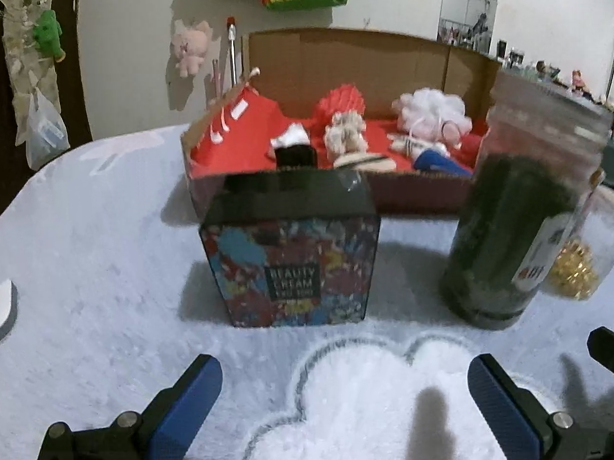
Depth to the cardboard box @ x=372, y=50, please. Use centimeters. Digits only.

32.5

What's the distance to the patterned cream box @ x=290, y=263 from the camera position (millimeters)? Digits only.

117

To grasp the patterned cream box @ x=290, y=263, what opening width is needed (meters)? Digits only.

0.068

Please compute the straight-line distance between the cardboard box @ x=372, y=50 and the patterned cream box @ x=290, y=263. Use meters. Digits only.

0.369

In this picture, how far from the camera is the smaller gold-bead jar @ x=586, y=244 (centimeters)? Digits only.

15.2

